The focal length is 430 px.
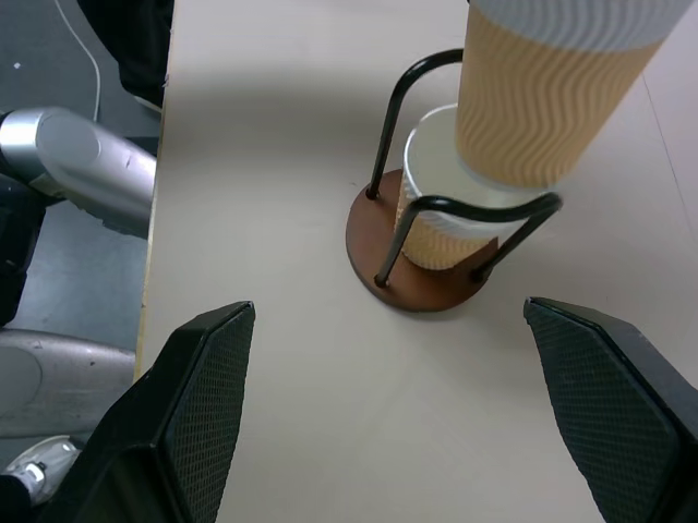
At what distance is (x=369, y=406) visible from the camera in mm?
274

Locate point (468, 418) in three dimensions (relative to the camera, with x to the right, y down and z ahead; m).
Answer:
(0.081, 0.102, 0.277)

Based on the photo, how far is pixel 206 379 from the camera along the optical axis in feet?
0.24

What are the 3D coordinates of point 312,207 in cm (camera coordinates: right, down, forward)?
(-2.2, -3.8, 31.1)

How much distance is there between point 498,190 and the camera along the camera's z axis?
0.19 m

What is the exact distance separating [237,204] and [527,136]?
0.683ft

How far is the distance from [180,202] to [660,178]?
0.38 metres

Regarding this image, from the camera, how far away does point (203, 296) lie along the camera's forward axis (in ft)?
0.94

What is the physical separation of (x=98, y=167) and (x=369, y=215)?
0.937 feet

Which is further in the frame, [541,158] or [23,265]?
[23,265]

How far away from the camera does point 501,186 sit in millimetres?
185

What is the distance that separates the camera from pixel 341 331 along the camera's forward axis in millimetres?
287

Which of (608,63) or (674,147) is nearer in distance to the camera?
(608,63)

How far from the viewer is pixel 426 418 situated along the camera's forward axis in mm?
275

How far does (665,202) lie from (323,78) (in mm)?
294

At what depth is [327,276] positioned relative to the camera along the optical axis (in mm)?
297

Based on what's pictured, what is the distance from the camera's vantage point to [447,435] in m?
0.27

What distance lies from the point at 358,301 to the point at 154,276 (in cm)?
13.7

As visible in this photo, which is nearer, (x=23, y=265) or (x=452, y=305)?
(x=452, y=305)

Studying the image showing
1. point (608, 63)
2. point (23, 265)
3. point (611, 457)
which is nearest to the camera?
point (611, 457)

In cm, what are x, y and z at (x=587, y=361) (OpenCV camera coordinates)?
(4.5, 1.9, 7.9)

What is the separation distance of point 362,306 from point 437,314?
0.05 metres

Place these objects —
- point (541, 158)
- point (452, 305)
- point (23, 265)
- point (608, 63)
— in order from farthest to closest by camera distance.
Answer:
point (23, 265) → point (452, 305) → point (541, 158) → point (608, 63)
